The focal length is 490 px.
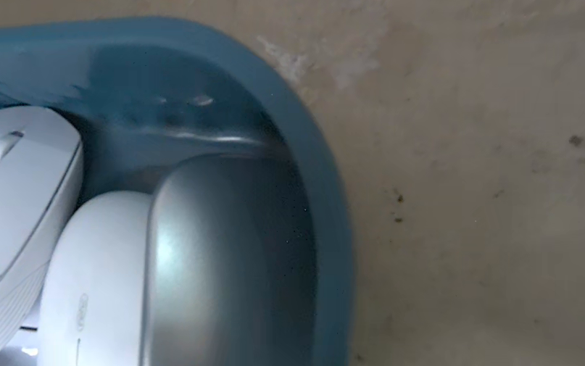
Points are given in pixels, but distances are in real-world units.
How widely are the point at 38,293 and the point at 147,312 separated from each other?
0.067m

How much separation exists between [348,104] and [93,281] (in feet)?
0.304

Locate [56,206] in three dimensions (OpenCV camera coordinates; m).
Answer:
(-0.083, 0.008, 0.159)

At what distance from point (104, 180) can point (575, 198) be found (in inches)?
5.66

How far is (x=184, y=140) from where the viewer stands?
0.566 feet

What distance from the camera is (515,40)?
148mm

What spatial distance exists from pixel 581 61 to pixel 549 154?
2.2 centimetres

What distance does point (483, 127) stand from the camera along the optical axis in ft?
0.489

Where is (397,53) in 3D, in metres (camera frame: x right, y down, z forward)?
(0.027, -0.034, 0.156)

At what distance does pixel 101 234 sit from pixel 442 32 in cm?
11.2

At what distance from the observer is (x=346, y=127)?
0.521 feet

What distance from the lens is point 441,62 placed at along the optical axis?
0.153m

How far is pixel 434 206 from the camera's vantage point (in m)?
0.151

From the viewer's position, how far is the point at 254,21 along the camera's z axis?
0.169m

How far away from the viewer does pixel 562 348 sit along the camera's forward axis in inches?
5.60

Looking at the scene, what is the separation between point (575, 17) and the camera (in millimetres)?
145

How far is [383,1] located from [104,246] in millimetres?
107

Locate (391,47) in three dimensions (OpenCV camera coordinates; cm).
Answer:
(2.6, -3.6, 15.7)
